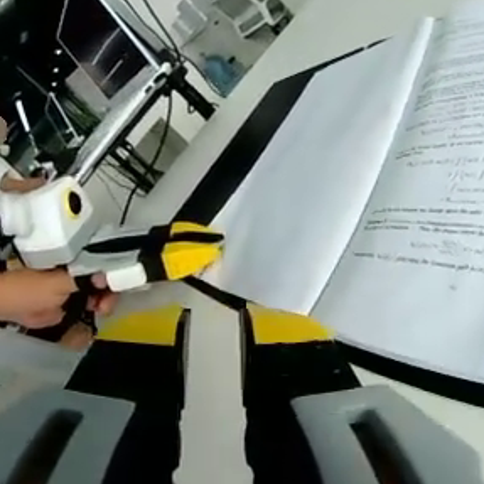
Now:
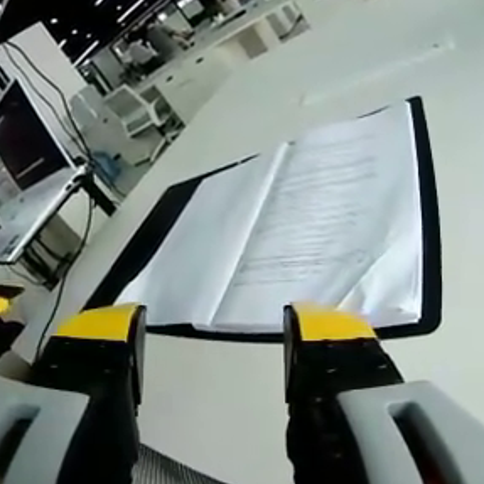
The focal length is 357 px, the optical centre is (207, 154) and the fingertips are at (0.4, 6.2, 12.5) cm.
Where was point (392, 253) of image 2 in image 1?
out of view
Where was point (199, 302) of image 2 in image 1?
[293, 274]
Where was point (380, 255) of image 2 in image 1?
out of view
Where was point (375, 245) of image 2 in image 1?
out of view
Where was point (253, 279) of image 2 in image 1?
[391, 249]
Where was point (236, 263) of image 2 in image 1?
[362, 211]
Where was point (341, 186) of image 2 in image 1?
out of view
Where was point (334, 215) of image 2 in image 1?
out of view
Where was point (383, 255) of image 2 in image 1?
out of view
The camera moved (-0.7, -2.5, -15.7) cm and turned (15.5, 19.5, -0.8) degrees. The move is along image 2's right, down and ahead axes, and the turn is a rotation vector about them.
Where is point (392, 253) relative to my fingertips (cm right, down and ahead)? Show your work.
In image 1: out of view, so can't triangulate
Depth ≈ 23.5 cm
Right of the camera ≈ 13.9 cm
Down from the camera ≈ 7.4 cm
Offset = (right, down, depth) - fingertips = (13.9, 7.4, 23.5) - (0.4, 6.2, 12.5) = (13.5, 1.2, 11.0) cm
Between the fingers? no
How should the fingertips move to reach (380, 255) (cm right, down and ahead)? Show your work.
In image 1: out of view, so can't triangulate
Depth ≈ 24.1 cm
Right of the camera ≈ 13.1 cm
Down from the camera ≈ 7.7 cm
Offset = (right, down, depth) - fingertips = (13.1, 7.7, 24.1) - (0.4, 6.2, 12.5) = (12.7, 1.5, 11.6) cm
Between the fingers? no
